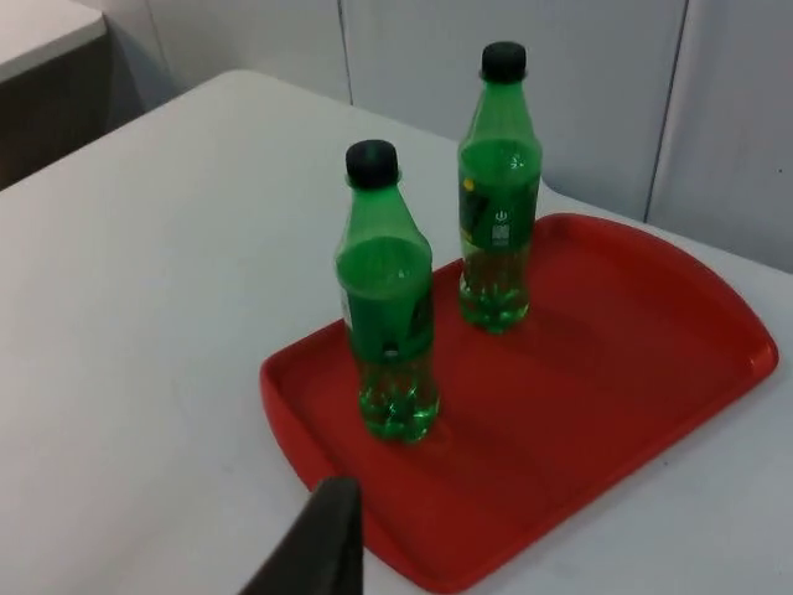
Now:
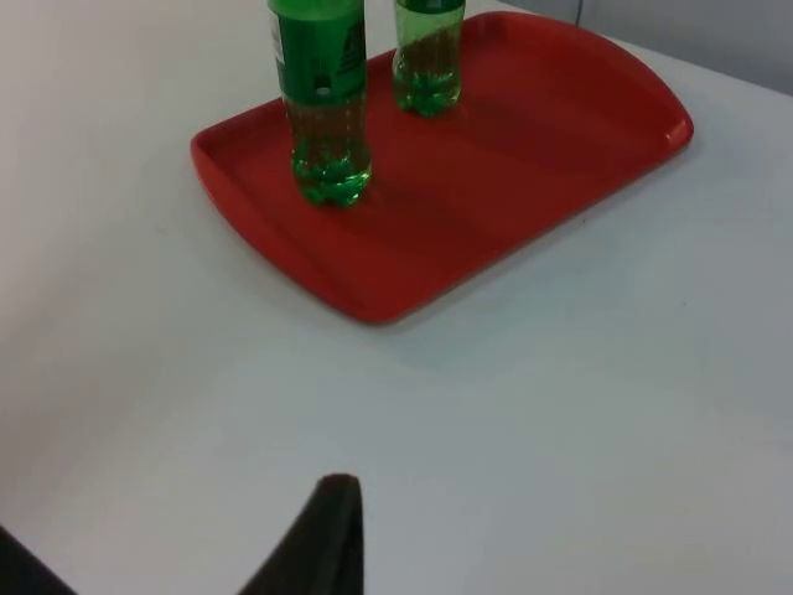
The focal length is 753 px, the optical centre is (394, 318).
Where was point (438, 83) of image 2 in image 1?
[505, 299]
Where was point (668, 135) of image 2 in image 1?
[752, 361]
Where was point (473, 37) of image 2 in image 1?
[538, 241]
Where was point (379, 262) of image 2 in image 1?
[449, 514]
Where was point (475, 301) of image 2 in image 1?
[552, 567]
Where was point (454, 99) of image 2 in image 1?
[522, 315]
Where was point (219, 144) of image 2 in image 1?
[287, 368]
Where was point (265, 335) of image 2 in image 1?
out of view
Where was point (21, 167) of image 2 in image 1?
[96, 395]
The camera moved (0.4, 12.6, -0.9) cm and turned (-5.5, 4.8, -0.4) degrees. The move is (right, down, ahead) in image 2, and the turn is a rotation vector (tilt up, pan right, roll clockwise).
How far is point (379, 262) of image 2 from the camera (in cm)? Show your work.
Same point in image 1: (449, 514)
Lens distortion: small
Corrected for the turn = (449, 514) rotated by (5.5, -4.8, 0.4) degrees = (384, 438)
Shift in y = 438 - 262 = 176 px
Pixels from centre = 438 - 318 = 120 px
Depth = (focal length * move down - pixels from centre * move ahead) / shift = (753 * 12.6 - 120 * (-0.9)) / 176 = (9487.8 - (-108)) / 176 = 9595.8 / 176 = 54.5 cm
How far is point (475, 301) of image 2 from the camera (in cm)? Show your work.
Same point in image 1: (552, 567)
Lens distortion: small
Corrected for the turn = (552, 567) rotated by (5.5, -4.8, 0.4) degrees = (482, 487)
Shift in y = 487 - 301 = 186 px
Pixels from centre = 487 - 318 = 169 px
Depth = (focal length * move down - pixels from centre * move ahead) / shift = (753 * 12.6 - 169 * (-0.9)) / 186 = (9487.8 - (-152.1)) / 186 = 9639.9 / 186 = 51.8 cm
